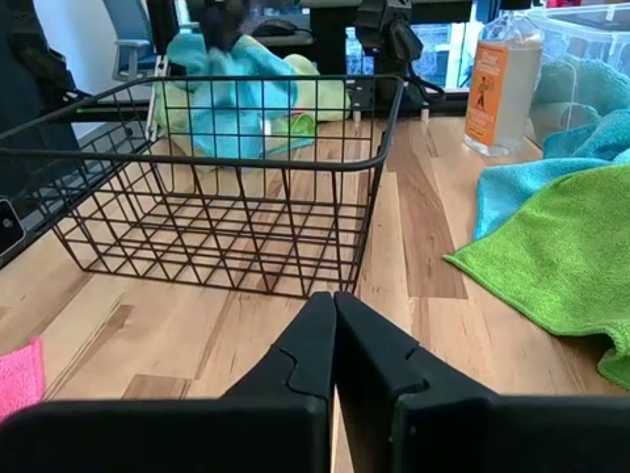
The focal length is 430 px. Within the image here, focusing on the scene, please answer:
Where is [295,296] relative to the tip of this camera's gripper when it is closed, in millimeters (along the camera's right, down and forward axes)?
(-21, 28, 220)

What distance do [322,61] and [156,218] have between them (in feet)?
2.721

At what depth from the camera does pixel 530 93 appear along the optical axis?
0.497 meters

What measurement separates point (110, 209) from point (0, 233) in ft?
0.378

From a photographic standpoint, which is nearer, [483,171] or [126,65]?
[483,171]

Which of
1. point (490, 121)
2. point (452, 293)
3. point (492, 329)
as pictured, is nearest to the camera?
point (492, 329)

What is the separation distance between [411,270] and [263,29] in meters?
1.000

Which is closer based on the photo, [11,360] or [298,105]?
[11,360]

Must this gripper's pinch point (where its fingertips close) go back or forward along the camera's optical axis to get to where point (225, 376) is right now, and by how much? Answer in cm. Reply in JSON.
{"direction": "forward", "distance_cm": 15.6}

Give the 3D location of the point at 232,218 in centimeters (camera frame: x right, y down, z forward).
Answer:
(-8.6, -1.8, 44.0)

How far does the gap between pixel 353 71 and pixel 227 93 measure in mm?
675

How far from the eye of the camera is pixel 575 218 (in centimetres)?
35.8

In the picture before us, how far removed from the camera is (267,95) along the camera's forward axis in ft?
1.846

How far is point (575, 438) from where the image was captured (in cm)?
3.6

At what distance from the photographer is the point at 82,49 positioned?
297.1 cm

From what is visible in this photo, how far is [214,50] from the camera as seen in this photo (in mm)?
542

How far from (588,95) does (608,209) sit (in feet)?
0.511

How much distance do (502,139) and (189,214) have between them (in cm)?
38.3

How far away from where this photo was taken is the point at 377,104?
0.702 metres

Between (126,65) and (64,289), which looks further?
(126,65)

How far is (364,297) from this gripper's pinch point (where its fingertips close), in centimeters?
21.9

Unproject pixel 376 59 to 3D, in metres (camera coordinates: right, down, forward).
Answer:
(0.095, -0.279, 0.675)

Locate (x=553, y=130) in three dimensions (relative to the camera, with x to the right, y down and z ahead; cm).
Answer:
(27.2, -12.1, 49.6)

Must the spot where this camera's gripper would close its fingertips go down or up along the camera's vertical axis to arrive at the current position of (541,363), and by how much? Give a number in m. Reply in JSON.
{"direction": "down", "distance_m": 0.059}

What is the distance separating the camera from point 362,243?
358mm

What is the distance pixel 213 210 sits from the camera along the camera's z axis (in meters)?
0.454

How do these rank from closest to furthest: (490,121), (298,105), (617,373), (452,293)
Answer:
(617,373), (452,293), (490,121), (298,105)
